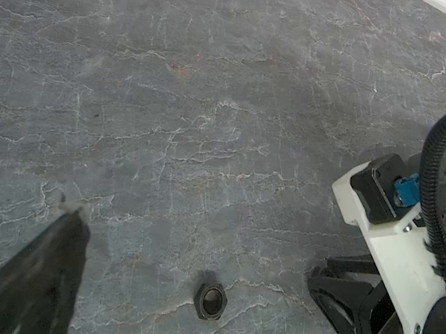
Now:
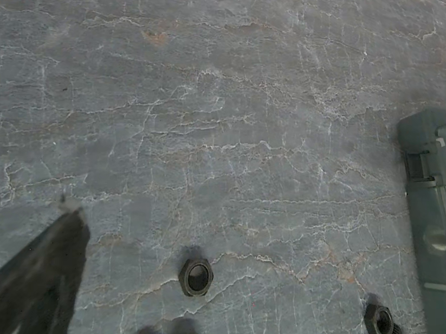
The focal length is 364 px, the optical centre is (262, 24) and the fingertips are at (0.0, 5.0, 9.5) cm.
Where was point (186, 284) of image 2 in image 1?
[201, 308]
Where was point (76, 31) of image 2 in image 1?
[108, 62]
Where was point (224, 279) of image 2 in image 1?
[237, 305]
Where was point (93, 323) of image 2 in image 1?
out of view
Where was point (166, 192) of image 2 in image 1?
[184, 217]
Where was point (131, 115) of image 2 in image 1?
[154, 141]
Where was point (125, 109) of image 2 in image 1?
[149, 136]
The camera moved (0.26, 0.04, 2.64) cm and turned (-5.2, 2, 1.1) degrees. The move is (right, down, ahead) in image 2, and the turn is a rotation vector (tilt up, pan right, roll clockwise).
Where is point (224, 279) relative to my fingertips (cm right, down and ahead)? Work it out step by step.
In image 1: (237, 305)
Lens distortion: small
Corrected for the turn = (237, 305) rotated by (5.2, -2, -1.1) degrees = (231, 257)
Parallax in y = 257 - 279 = -22 px
Pixels from centre = 257 - 24 = 233 px
Depth = (focal length × move down - pixels from centre × move ahead) / parallax = (364 × 0.04 - 233 × 2.64) / (-22) = (14.56 - 615.12) / (-22) = -600.56 / (-22) = 27.3 cm
Right of the camera ≈ -2.9 cm
Down from the camera ≈ 18.0 cm
From the fingertips = (right, down, depth) - fingertips = (-2.9, 18.0, 27.3) - (0.0, 5.0, 9.5) = (-2.9, 13.0, 17.8) cm
If I closed now, would that point be between the fingertips? no
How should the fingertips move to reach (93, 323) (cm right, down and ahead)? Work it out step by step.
In image 1: out of view, so can't triangulate
Depth ≈ 22.3 cm
Right of the camera ≈ -10.4 cm
Down from the camera ≈ 17.2 cm
From the fingertips = (right, down, depth) - fingertips = (-10.4, 17.2, 22.3) - (0.0, 5.0, 9.5) = (-10.4, 12.2, 12.8) cm
If I closed now, would that point be between the fingertips? no
